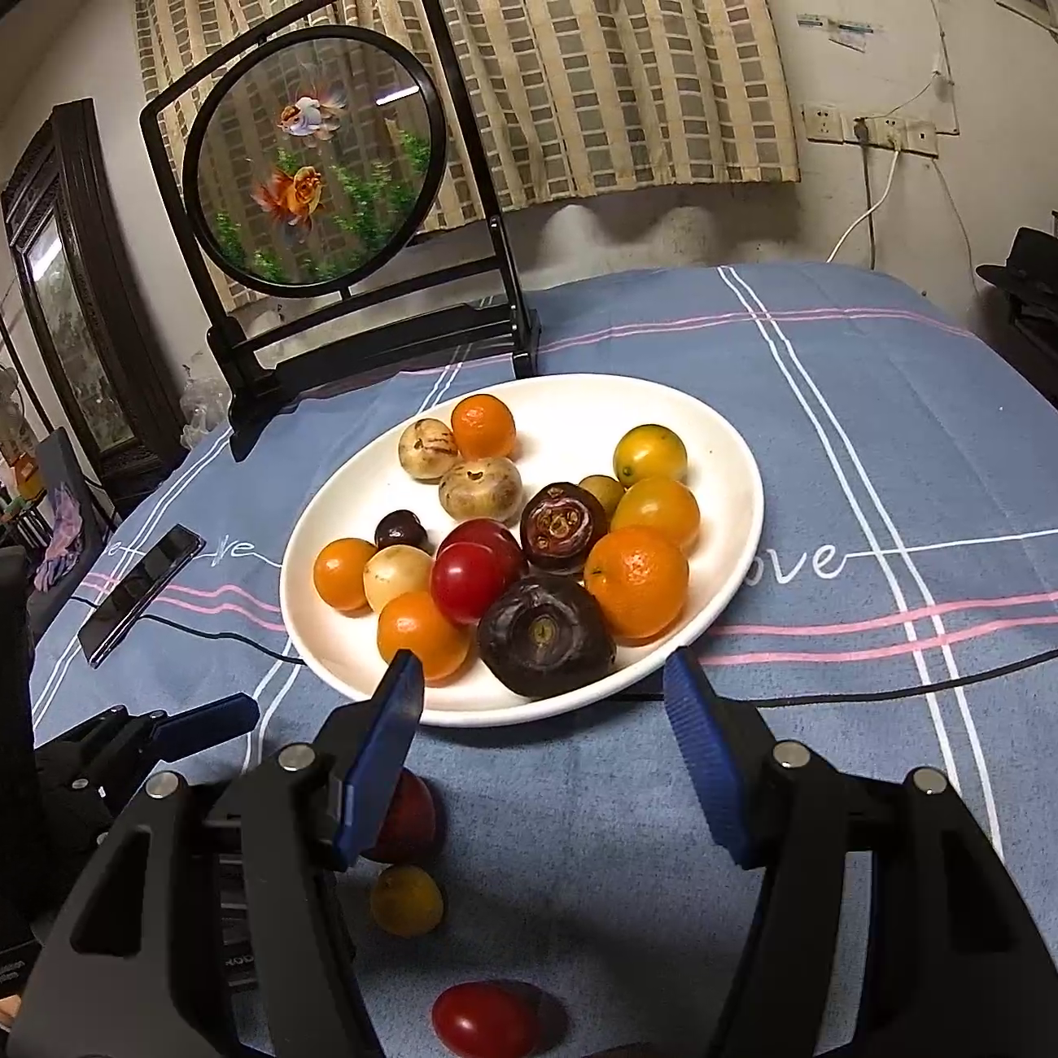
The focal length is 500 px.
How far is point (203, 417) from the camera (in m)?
1.207
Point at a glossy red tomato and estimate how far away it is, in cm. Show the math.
Pixel: (469, 574)
Opposite edges: (439, 609), (491, 547)
Size in pixels = √((491 - 439)² + (609 - 547)²) = 81 px
Physical size ≈ 3.1 cm
Distance from the camera = focal length · physical size / size in pixels = 500 · 3.1 / 81 = 19.1 cm
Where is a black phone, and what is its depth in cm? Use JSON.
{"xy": [180, 545], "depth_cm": 36.0}
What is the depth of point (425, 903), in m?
0.130
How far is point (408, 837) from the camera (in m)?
0.145
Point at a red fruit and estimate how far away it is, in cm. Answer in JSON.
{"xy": [492, 541], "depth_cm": 20.5}
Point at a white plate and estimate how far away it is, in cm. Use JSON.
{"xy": [574, 420], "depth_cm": 32.7}
